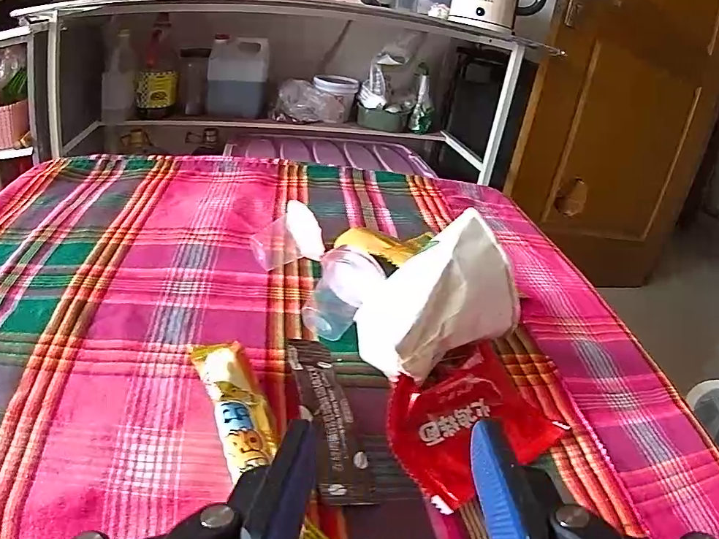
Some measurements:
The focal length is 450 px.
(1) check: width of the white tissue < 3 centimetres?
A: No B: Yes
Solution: A
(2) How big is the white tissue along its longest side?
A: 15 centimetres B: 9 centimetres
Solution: B
